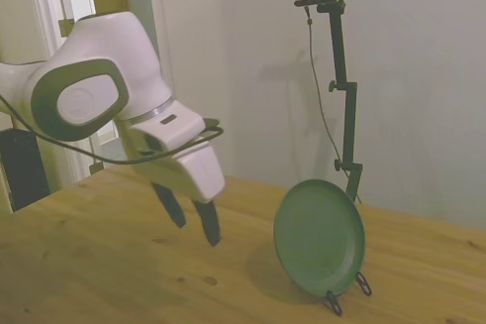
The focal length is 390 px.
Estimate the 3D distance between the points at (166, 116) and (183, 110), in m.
0.024
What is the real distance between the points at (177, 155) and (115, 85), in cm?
11.2
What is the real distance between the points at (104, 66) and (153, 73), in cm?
7.2
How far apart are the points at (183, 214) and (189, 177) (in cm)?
18.2
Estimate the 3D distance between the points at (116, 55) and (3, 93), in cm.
16.4
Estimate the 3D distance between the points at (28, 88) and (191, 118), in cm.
19.8
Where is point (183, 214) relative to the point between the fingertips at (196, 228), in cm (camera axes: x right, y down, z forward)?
-2.1, -1.3, 3.4
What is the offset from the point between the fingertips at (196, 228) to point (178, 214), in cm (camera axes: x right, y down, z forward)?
-2.9, -1.4, 2.8
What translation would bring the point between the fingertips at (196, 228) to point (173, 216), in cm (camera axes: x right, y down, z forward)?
-3.6, -1.2, 2.3
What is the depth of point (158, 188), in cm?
61.9
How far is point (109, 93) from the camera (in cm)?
45.2
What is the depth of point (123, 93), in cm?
46.3
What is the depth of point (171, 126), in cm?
48.6
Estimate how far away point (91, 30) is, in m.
0.463
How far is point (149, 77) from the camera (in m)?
0.496
